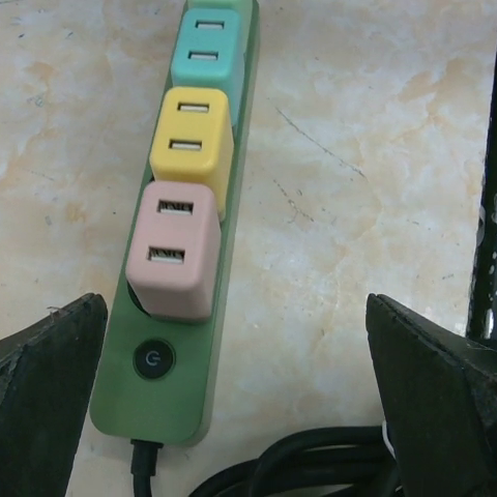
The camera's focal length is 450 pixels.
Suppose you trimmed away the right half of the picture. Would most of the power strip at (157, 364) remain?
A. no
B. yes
B.
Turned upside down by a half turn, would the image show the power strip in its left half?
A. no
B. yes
A.
